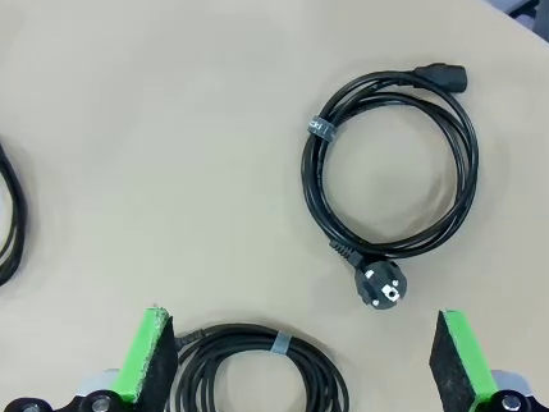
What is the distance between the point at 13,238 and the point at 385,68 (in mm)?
361

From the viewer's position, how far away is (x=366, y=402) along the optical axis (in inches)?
13.97

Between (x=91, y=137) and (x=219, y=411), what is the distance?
25.7cm

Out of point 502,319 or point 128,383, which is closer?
point 128,383

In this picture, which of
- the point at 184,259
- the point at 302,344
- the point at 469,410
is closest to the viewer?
the point at 469,410

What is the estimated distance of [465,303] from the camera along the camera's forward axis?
1.155 feet

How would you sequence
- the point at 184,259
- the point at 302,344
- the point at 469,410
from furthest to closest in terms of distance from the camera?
the point at 184,259
the point at 302,344
the point at 469,410

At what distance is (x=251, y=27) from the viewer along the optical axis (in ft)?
1.218

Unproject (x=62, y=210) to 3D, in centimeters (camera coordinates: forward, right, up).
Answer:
(37.7, -18.6, -0.4)

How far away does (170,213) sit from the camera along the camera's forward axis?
37.0 cm

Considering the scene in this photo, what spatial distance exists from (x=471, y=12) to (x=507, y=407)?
370 millimetres

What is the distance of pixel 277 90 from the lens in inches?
14.48

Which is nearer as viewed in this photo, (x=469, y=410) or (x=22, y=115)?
(x=469, y=410)

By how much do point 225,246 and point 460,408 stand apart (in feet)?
0.908

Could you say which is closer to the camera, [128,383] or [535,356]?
[128,383]

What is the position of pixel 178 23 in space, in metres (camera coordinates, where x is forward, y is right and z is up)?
(0.376, -0.084, 0.158)

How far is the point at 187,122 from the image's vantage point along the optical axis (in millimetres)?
372

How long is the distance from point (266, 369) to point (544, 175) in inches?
11.27

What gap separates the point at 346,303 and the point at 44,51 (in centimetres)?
35.4

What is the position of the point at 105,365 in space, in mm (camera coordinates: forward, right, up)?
(370, -148, -138)

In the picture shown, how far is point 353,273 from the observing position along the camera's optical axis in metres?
0.359

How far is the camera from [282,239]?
0.363 metres

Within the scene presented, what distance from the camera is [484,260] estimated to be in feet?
1.156
